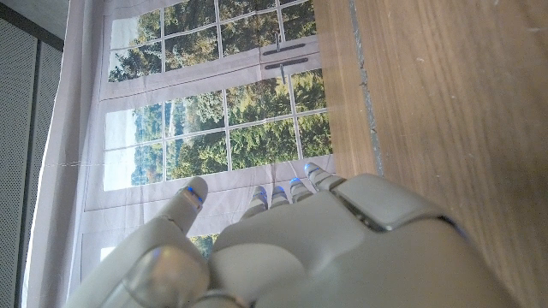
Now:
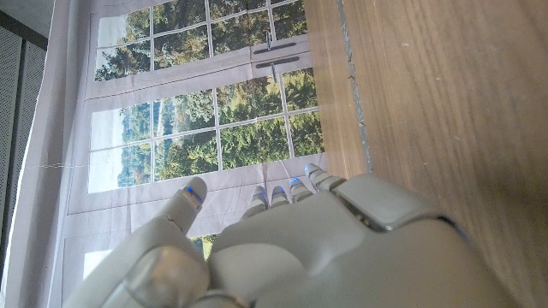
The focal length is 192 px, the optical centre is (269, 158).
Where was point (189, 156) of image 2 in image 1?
[200, 156]
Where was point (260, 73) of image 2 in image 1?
[269, 74]
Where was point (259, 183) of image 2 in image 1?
[269, 183]
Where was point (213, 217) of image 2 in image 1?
[223, 216]
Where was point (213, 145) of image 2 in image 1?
[223, 146]
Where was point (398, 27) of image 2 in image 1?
[413, 42]
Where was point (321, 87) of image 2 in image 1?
[330, 89]
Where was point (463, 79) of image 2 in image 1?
[478, 100]
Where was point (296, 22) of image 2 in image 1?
[305, 23]
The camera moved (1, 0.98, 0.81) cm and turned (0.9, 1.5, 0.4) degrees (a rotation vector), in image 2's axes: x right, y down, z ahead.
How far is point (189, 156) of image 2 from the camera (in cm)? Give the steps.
Same point in image 1: (200, 156)
Lens distortion: small
Without the rotation = (200, 156) rotated by (-0.9, -1.5, -0.4) degrees = (194, 160)
Parallax in x = 194 − 189 = 5 px, too small to triangulate
Depth ≈ 53.1 cm
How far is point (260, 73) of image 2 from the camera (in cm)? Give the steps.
Same point in image 1: (269, 74)
Lens distortion: small, but non-square pixels can throw off triangulation
Depth ≈ 55.2 cm
